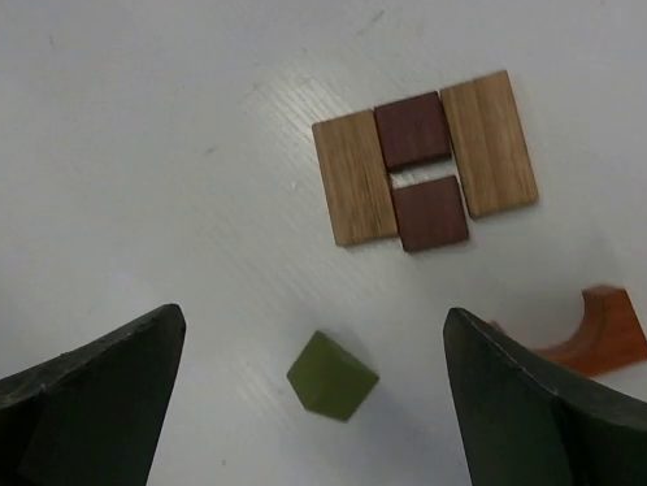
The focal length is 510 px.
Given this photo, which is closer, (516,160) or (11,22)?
(516,160)

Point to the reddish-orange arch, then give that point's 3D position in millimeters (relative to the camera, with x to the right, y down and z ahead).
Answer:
(594, 335), at (110, 38, 204)

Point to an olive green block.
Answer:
[331, 377]

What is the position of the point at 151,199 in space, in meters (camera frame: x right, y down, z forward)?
(-0.092, -0.023, 0.274)

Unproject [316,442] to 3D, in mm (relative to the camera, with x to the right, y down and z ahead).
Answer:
(-4, 100, 253)

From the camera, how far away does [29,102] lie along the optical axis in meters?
0.292

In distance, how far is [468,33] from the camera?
23.8 centimetres

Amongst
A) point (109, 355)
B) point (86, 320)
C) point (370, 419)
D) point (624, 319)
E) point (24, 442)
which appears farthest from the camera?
point (86, 320)

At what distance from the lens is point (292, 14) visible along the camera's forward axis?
257mm

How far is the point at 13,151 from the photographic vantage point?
0.295 meters

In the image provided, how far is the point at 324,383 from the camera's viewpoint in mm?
237

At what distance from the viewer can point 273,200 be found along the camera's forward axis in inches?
10.20

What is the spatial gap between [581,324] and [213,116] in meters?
0.205

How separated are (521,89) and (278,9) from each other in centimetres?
12.6

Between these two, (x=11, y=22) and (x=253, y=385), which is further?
(x=11, y=22)

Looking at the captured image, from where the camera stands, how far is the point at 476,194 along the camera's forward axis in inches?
8.82

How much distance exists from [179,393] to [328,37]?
0.198 m

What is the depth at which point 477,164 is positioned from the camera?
22.4 cm

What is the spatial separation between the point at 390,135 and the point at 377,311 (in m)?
0.083
